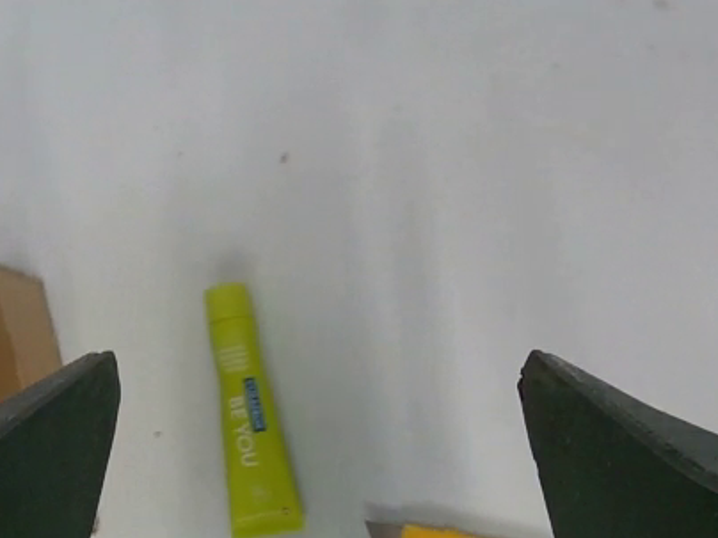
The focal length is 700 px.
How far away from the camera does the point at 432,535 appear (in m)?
0.377

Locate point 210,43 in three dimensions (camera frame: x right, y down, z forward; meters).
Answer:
(-0.108, -0.162, 0.508)

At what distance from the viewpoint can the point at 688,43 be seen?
1.433 ft

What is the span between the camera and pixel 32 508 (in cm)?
10.7

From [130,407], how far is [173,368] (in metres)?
0.037

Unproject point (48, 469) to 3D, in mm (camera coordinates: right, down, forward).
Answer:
(-51, 33, 114)

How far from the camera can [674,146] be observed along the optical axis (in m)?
0.419

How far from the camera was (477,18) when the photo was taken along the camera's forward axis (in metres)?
0.470

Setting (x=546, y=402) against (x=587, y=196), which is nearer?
(x=546, y=402)

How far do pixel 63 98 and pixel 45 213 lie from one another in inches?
3.62

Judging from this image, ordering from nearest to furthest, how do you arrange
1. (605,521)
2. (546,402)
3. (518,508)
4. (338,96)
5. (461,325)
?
(605,521) < (546,402) < (518,508) < (461,325) < (338,96)

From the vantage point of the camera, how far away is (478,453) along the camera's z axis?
388 mm

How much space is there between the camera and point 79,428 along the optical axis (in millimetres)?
127

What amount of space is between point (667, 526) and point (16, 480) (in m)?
0.090

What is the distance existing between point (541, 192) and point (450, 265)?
0.224ft

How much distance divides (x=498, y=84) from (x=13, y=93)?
0.360 meters

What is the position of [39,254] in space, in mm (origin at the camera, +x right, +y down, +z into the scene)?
(-224, -11, 485)

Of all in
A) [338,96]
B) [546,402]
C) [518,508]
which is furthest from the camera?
[338,96]

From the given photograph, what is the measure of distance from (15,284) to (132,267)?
0.249ft

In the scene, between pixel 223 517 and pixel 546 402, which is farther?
pixel 223 517

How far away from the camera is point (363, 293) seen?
0.429 m

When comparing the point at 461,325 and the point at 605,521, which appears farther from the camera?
the point at 461,325

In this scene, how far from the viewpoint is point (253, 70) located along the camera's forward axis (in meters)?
0.493
